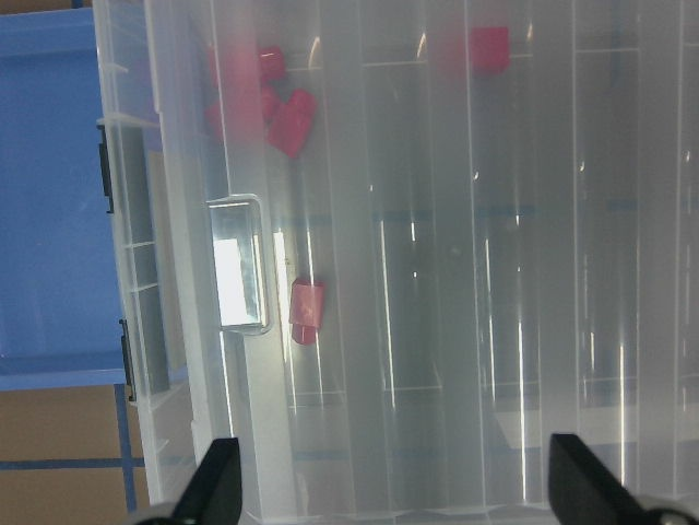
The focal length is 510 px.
1. depth of pixel column 93, row 492
Report lengths in mm.
512
2. Find the depth of pixel column 34, row 313. Report lengths in mm.
486
3. Pixel column 118, row 392 — depth in mm?
496
4. Depth estimate for pixel column 69, row 211, please. Report lengths in mm.
472
5. From where the camera sits, does pixel column 2, row 154 lie nearer than pixel column 568, row 489? Write 1 for yes and 0 for no.
0
